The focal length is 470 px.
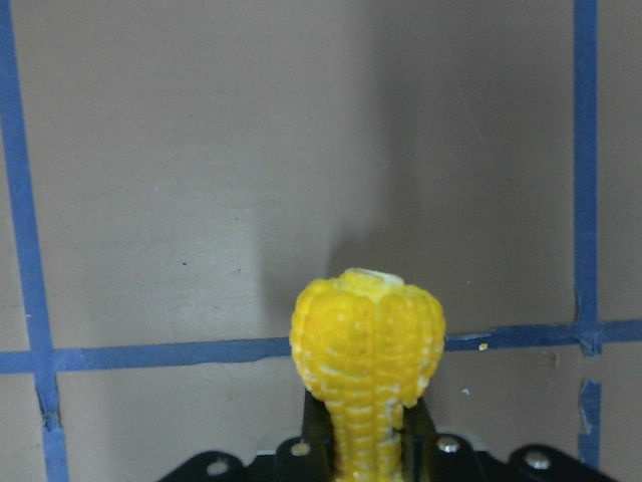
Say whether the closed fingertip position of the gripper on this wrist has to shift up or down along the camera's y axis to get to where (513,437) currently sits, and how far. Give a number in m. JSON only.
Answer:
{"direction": "down", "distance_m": 0.030}

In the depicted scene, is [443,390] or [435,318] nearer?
[435,318]

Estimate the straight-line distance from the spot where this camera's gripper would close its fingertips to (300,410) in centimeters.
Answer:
5.5

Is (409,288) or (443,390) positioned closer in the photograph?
(409,288)

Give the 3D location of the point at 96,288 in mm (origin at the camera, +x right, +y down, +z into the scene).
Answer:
(-98, 20, 201)

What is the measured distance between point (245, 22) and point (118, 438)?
188 mm

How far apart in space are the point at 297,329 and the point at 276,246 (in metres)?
0.07

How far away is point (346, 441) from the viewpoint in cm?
11.5

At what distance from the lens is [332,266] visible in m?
0.20

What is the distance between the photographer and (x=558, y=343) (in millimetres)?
205

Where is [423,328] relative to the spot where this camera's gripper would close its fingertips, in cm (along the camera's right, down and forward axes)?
(1.6, -3.3, -2.8)

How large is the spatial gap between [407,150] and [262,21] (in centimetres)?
7.9

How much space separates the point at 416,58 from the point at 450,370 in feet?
0.44

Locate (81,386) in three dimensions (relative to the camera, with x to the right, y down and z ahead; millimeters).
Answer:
(-107, 63, 205)

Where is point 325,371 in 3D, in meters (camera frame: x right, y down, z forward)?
(0.001, 0.036, 0.131)

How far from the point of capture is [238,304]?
202mm

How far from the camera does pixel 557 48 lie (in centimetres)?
19.2

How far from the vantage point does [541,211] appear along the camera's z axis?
19.9 centimetres

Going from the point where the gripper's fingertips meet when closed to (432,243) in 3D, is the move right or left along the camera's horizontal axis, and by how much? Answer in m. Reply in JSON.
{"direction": "right", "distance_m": 0.034}

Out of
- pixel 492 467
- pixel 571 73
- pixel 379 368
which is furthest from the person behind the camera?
pixel 571 73

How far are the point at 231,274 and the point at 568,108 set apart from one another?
159 millimetres

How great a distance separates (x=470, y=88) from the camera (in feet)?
0.63

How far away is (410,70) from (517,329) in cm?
12.0

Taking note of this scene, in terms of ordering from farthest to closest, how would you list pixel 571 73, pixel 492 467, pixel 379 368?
pixel 571 73
pixel 379 368
pixel 492 467

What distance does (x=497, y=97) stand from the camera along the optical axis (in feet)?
0.64

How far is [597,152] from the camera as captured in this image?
0.20m
